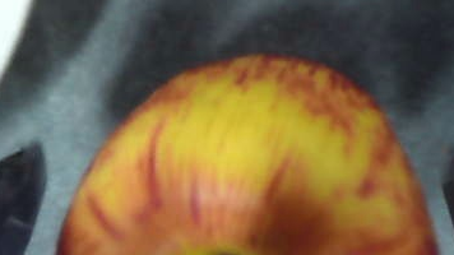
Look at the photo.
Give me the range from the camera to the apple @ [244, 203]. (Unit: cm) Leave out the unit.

9

